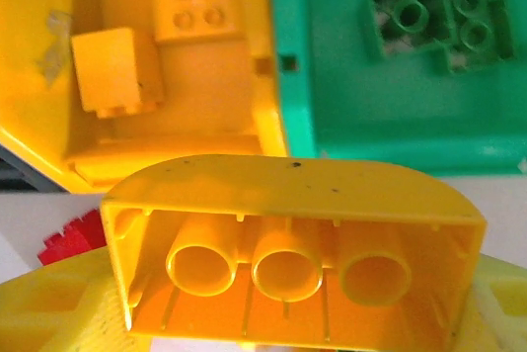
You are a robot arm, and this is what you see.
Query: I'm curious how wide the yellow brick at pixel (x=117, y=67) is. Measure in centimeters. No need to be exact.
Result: 4
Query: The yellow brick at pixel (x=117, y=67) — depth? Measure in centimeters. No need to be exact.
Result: 19
